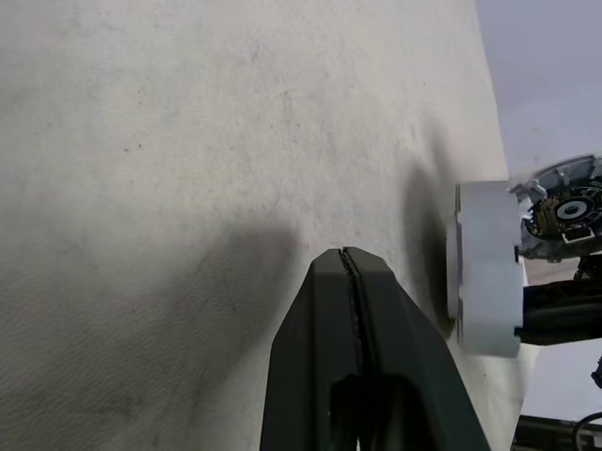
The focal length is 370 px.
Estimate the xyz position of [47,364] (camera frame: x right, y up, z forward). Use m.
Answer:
(-0.041, -0.022, 0.060)

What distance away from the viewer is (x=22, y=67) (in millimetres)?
63

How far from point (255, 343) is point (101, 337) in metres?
0.037

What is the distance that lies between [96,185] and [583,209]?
0.219 m

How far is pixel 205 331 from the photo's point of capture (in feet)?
0.271

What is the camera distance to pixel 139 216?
0.248 ft

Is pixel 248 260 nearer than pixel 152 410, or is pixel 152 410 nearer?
pixel 152 410

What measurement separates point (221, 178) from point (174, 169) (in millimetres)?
14

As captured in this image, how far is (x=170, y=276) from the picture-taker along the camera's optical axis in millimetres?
79

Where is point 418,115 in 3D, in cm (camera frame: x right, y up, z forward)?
(7.2, 7.0, 22.9)

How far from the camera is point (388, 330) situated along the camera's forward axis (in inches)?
2.50

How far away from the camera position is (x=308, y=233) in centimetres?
12.0

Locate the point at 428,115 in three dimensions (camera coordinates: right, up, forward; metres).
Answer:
(0.084, 0.075, 0.245)

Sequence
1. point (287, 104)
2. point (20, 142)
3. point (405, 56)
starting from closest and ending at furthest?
1. point (20, 142)
2. point (287, 104)
3. point (405, 56)

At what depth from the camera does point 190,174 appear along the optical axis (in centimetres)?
8.7

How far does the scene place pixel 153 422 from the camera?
0.233 ft

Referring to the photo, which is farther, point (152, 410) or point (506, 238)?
point (506, 238)

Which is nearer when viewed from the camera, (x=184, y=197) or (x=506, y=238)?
(x=184, y=197)

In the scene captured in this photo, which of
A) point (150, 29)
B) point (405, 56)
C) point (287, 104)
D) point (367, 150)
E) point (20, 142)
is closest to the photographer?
point (20, 142)

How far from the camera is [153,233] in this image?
0.077 m

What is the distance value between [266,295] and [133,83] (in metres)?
0.060

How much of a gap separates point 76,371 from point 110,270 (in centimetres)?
1.8

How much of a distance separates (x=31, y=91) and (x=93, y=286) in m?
0.036
